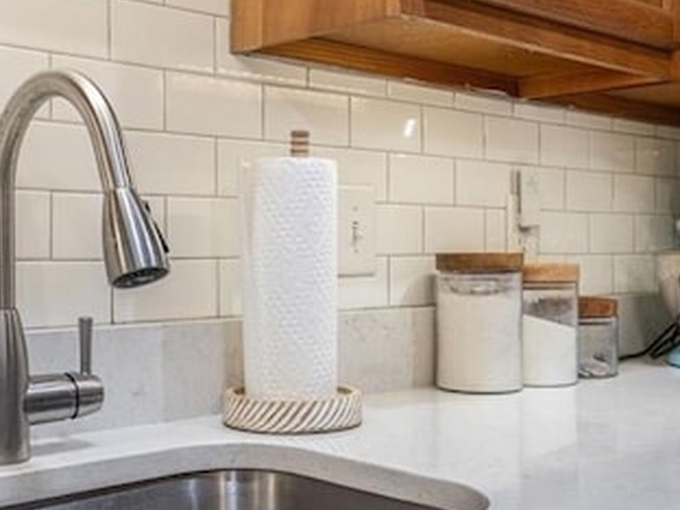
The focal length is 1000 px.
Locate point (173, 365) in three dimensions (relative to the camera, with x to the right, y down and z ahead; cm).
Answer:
(-20, 13, 119)

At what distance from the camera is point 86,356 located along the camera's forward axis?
3.41 ft

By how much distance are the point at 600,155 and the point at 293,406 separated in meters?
0.99

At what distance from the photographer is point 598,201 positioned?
1864 mm

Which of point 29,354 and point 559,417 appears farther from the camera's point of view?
point 559,417

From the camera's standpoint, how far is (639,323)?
1.95 m

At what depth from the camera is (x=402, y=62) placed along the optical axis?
1448mm

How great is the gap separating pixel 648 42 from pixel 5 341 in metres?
1.02

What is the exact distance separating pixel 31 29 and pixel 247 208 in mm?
309

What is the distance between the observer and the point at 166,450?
3.46 feet

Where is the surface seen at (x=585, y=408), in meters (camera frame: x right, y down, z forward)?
(0.33, 0.21, 1.34)

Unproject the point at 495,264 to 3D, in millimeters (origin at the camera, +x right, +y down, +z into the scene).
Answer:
(220, 14, 1414)

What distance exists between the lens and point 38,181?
1.09 m

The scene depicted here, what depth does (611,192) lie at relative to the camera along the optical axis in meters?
1.90

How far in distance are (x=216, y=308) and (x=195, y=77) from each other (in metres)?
0.29

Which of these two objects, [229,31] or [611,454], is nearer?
[611,454]

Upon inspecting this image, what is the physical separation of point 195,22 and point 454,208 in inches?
21.0

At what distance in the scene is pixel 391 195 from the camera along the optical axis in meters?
1.47

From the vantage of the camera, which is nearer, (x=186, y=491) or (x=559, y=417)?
(x=186, y=491)

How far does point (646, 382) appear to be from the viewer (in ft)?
5.24

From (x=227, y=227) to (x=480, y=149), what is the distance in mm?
531
